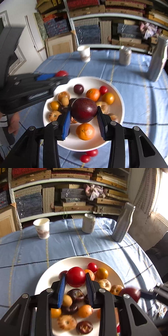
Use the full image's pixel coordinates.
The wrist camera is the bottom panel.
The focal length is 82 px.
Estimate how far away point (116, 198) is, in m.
0.968
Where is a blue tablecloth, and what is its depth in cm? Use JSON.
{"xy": [17, 254], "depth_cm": 29.2}
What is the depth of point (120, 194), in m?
0.941
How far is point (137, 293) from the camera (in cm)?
8.9
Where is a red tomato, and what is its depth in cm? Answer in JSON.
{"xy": [76, 277], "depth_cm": 10.5}
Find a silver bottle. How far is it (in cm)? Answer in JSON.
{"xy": [123, 223], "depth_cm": 31.5}
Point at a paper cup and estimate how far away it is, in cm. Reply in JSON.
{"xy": [42, 228], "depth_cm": 31.2}
